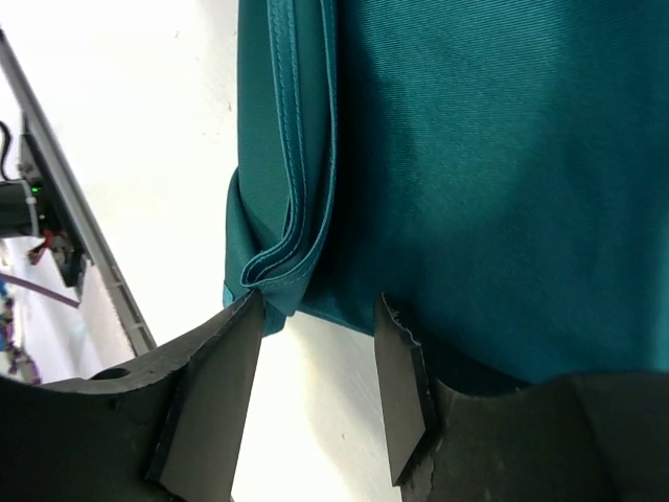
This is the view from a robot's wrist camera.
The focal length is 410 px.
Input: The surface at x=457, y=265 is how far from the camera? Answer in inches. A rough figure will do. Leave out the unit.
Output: 5
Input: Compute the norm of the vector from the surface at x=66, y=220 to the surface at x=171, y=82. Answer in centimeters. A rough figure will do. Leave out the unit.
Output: 27
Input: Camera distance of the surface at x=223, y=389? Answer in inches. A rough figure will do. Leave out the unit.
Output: 4
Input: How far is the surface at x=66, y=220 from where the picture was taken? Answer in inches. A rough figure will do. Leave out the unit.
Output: 17
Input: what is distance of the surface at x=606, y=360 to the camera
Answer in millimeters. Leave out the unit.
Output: 107
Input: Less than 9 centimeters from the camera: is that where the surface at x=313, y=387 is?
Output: No
